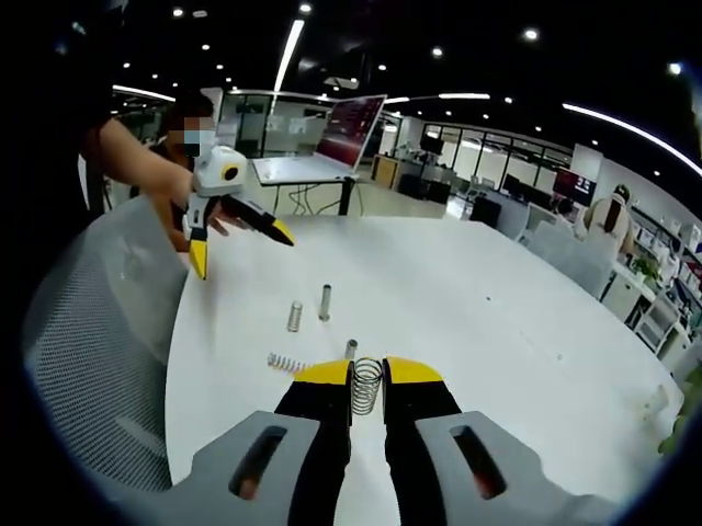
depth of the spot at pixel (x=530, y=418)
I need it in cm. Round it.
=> 20 centimeters
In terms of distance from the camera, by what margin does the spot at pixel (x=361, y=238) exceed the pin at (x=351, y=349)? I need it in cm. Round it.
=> 40 centimeters
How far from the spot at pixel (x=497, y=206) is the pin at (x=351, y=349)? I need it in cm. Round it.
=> 471 centimeters
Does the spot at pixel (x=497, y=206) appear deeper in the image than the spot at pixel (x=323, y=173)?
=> yes
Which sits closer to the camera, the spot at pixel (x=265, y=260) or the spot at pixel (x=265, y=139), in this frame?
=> the spot at pixel (x=265, y=260)
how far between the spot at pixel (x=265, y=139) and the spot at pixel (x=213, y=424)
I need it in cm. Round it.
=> 578 centimeters
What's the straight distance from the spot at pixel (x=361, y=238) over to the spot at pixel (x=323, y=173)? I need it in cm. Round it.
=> 21 centimeters
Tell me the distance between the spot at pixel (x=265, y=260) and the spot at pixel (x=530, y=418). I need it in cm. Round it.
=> 54 centimeters
